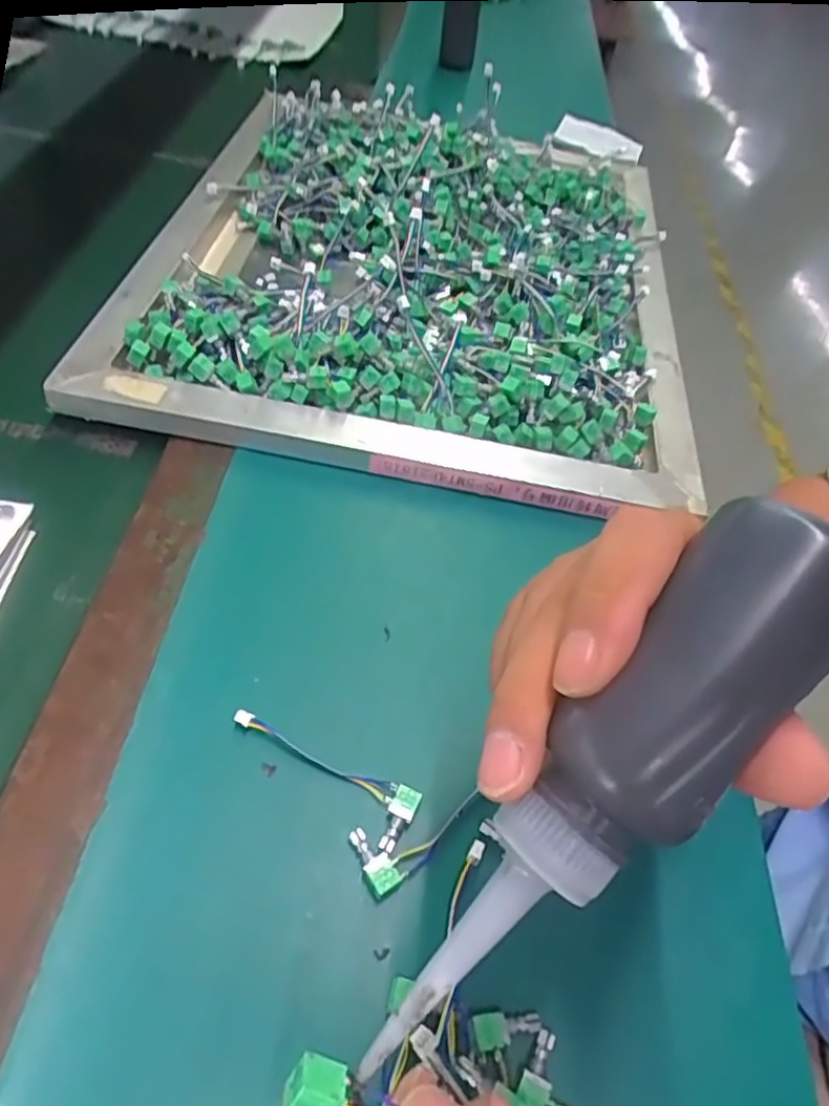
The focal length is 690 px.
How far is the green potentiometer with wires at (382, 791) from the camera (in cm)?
31.9
